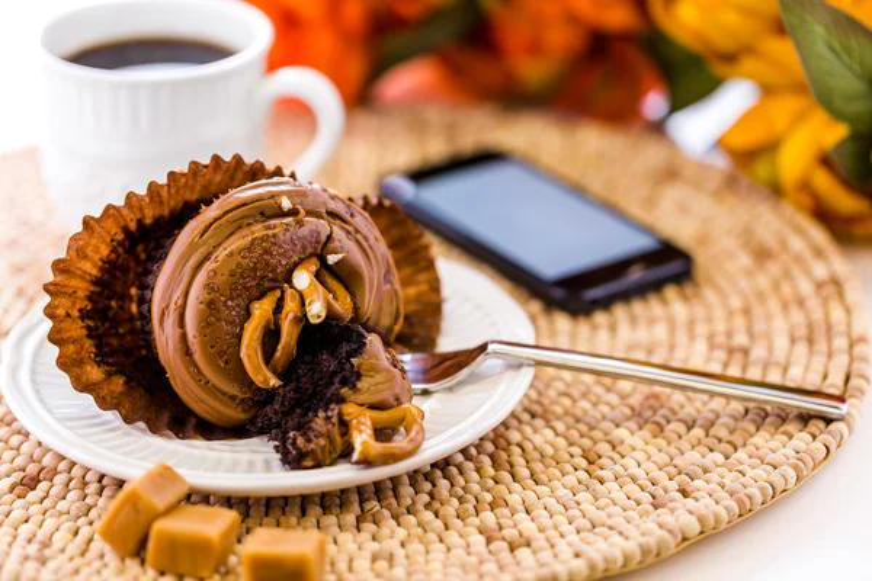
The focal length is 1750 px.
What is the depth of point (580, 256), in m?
0.620
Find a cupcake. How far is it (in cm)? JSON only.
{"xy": [249, 313], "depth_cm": 48.1}
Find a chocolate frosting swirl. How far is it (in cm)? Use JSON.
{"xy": [250, 270], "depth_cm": 48.0}
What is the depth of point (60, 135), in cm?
58.5
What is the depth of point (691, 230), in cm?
67.1
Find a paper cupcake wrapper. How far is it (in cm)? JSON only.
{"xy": [132, 269], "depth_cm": 50.3}
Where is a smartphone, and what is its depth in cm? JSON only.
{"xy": [538, 231], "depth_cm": 63.6}
